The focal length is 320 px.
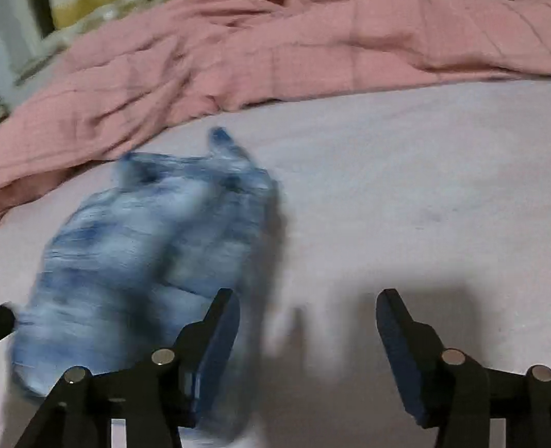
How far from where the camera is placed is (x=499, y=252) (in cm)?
17.3

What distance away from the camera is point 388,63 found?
37.6cm

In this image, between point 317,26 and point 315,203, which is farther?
point 317,26

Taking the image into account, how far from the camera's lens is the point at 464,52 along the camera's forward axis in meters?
0.33

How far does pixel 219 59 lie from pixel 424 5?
0.34m

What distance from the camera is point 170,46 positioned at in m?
0.52

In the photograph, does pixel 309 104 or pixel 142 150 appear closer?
pixel 309 104

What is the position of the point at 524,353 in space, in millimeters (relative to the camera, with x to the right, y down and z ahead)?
(134, 74, 124)

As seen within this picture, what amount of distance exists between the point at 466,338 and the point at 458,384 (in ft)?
0.37

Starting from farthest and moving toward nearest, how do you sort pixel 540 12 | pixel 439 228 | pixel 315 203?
pixel 540 12 → pixel 315 203 → pixel 439 228

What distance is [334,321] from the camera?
183mm

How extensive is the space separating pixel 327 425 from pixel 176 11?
74.3 cm

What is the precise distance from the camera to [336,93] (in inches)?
15.79

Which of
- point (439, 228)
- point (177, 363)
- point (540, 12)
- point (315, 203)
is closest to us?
point (177, 363)

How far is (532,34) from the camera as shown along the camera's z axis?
12.01 inches

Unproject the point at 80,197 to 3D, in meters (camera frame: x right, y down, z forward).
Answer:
(-0.322, -0.041, 0.449)

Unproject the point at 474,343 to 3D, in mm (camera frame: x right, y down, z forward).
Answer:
(108, 68, 142)

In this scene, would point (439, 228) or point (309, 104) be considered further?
point (309, 104)

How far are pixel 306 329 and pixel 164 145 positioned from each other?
0.40m

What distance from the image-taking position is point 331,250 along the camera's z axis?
0.738ft

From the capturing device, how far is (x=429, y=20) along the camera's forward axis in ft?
1.12

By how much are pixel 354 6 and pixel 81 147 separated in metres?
0.51

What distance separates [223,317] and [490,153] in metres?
0.28
